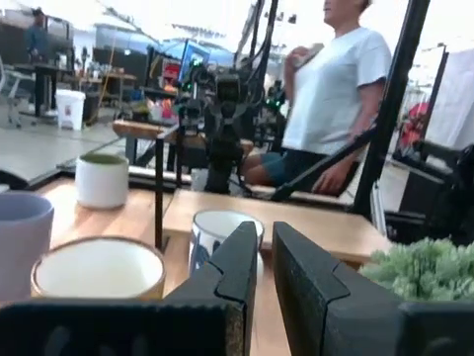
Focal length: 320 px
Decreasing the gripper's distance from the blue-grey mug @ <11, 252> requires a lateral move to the left.
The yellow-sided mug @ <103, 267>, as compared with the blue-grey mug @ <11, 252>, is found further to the right in the image.
